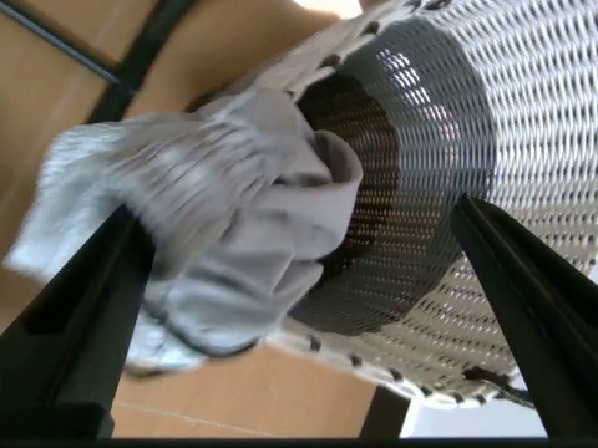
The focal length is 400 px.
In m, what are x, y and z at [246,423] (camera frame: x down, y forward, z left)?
(0.360, 0.722, 0.095)

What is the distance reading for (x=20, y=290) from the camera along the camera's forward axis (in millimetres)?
505

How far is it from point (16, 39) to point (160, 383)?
0.51 meters

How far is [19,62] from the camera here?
458mm

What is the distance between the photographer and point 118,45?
1.695ft

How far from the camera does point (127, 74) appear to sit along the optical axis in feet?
1.75

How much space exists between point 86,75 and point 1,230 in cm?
22.2

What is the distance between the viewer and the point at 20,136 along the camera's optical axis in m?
0.47

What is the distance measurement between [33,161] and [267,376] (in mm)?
514

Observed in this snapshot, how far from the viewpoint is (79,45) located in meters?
0.49

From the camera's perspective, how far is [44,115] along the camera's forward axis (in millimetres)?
485

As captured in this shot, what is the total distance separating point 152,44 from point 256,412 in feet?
2.08

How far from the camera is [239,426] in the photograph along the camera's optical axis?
0.72 meters

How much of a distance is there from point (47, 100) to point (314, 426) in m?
0.73

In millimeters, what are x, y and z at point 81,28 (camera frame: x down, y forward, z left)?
(-242, 482, 267)

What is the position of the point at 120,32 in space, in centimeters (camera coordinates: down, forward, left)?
(-24.9, 51.4, 23.2)

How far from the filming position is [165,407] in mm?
638
